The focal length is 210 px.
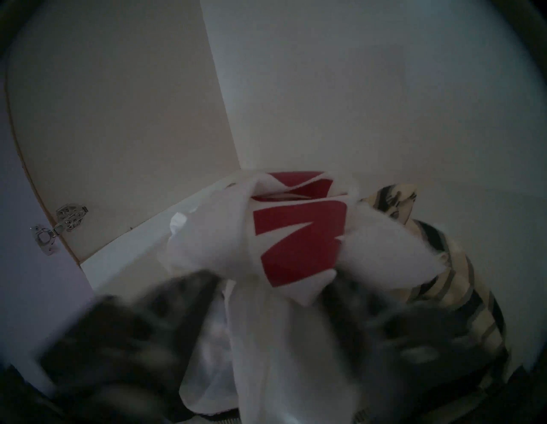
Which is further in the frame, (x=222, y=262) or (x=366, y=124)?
(x=366, y=124)

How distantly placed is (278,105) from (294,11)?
0.208 metres

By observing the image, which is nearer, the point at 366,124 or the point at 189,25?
the point at 366,124

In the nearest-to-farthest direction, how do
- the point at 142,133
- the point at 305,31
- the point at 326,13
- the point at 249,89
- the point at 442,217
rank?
the point at 442,217
the point at 326,13
the point at 305,31
the point at 142,133
the point at 249,89

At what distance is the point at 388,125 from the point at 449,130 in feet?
0.371

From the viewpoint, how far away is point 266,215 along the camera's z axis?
0.292 ft

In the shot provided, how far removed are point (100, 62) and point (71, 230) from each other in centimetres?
35.2

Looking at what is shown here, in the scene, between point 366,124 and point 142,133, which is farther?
point 142,133

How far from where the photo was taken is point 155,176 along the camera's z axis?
1.617ft

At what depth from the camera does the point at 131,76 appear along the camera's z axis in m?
0.399

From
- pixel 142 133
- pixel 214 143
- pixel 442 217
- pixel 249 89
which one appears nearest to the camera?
pixel 442 217

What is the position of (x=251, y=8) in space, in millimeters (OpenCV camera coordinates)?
(-45, -469, 411)

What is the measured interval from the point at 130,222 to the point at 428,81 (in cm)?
68.0

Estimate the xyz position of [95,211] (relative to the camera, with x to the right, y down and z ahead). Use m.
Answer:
(-0.373, 0.005, 0.397)

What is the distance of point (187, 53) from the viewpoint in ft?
1.597

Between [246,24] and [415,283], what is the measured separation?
0.609 meters

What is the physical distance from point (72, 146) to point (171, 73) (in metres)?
0.289

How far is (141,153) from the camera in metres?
0.456

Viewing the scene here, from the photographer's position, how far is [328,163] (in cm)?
51.2

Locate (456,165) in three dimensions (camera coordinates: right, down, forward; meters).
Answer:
(0.360, -0.085, 0.347)

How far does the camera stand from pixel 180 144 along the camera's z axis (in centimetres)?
52.9

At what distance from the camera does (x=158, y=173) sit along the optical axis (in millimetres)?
498

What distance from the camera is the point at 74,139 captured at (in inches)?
13.31
